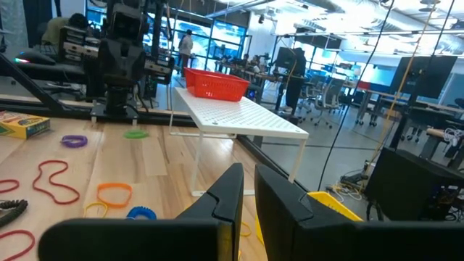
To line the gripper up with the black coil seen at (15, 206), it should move twelve inches to the left and six inches down.
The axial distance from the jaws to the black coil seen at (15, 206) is six inches.
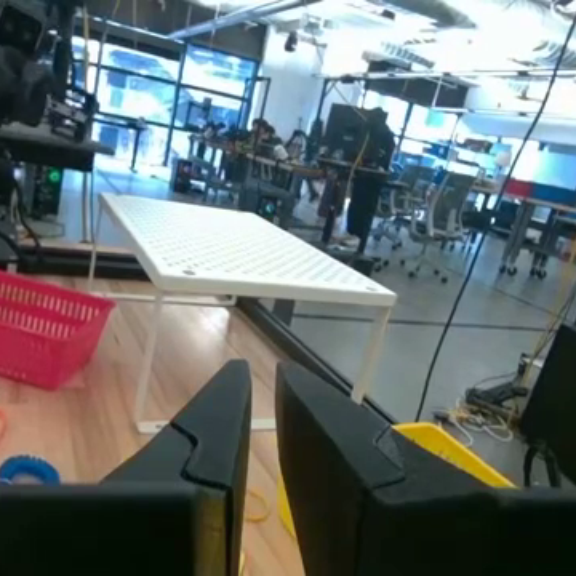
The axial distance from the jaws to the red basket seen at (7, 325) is twelve inches.
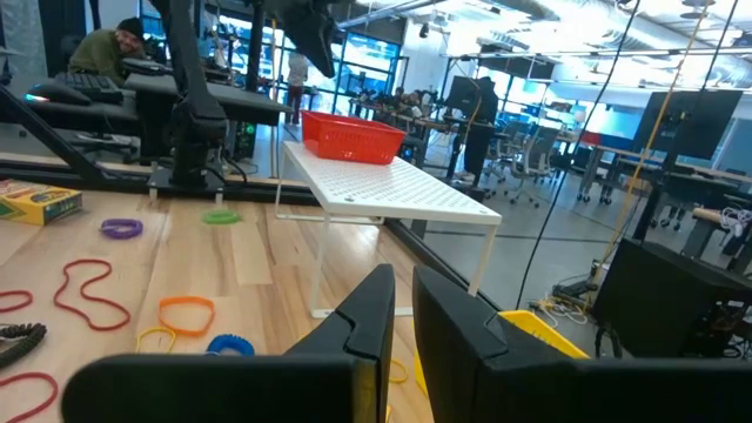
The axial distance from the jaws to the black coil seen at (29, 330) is six inches.
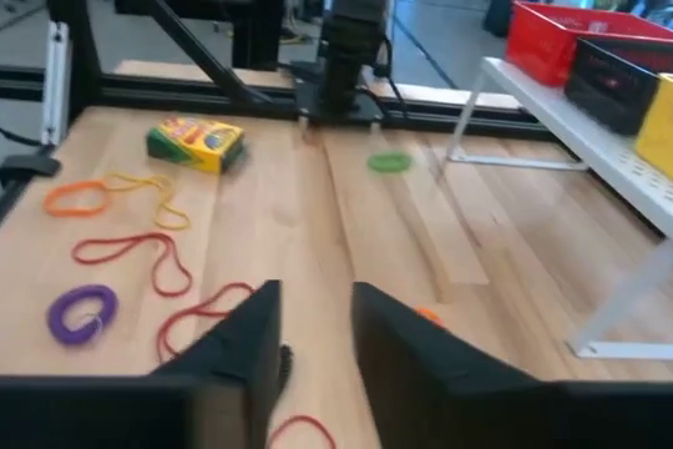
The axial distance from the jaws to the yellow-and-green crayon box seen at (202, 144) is fifteen inches.
